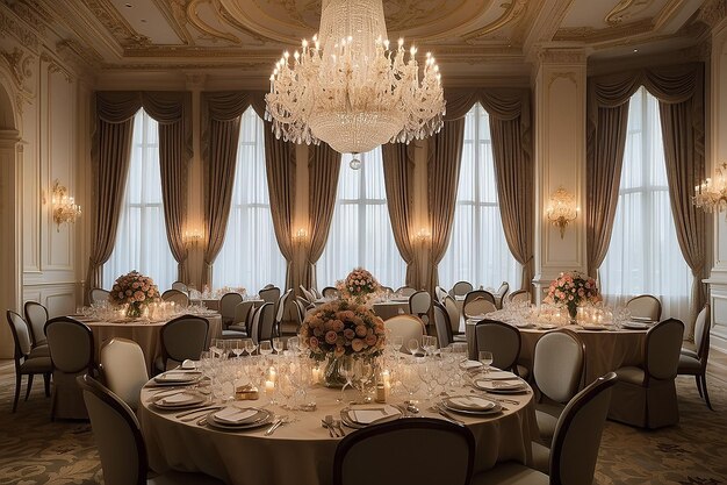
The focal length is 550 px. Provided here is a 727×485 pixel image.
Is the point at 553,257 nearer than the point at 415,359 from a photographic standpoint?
No

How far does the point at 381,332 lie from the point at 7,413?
14.4ft

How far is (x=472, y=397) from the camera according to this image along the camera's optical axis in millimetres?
2834

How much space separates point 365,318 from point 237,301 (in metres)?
6.10

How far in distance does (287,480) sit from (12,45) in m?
8.21

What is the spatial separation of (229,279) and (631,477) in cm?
859

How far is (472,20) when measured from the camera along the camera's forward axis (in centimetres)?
861

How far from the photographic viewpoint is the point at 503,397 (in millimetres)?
2922

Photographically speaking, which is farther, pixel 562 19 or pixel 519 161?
pixel 519 161

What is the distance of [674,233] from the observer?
9.70m

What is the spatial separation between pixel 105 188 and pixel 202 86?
2.76m

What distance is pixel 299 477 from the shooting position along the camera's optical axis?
2281mm

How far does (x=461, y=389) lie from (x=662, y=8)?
25.1 ft

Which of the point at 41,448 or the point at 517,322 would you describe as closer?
the point at 41,448

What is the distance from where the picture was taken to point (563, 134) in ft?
30.8

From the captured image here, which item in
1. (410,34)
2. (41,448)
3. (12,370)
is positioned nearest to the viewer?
(41,448)

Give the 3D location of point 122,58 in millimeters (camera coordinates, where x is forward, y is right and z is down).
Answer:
(10117, -4423, -3368)

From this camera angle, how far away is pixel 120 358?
11.2 feet

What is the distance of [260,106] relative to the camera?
35.7 ft

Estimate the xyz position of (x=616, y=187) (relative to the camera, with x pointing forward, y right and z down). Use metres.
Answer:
(9.90, 4.54, -0.98)

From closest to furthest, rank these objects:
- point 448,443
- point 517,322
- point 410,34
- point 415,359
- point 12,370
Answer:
1. point 448,443
2. point 415,359
3. point 517,322
4. point 12,370
5. point 410,34

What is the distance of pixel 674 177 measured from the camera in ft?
31.2

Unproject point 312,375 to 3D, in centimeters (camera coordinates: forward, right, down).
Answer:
(319, -29, 77)
